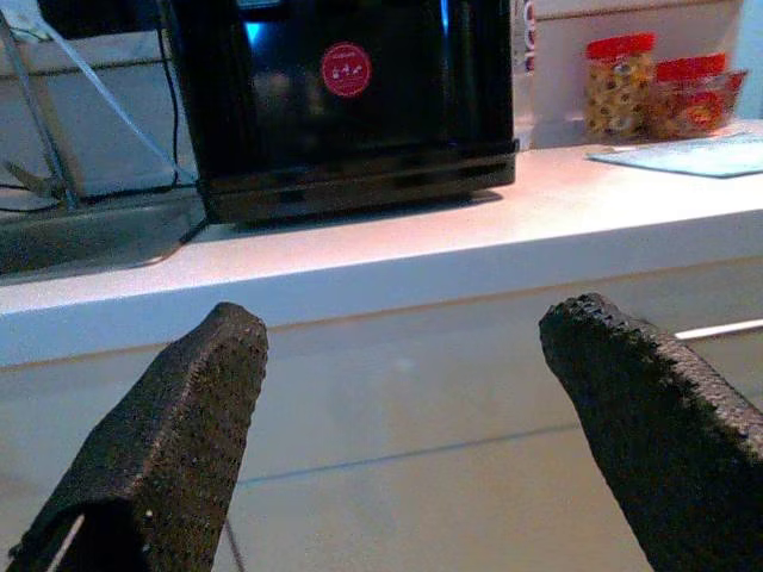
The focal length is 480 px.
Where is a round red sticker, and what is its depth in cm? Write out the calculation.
Location: (343, 68)
Edges: (320, 70), (371, 70)
Size in pixels = 371 - 320 = 51 px
Physical size ≈ 4.6 cm
Distance from the camera = focal length × physical size / size in pixels = 480 × 4.6 / 51 = 43.3 cm
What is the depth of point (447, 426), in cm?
35.1
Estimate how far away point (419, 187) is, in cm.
42.3
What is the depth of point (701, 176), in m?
0.439
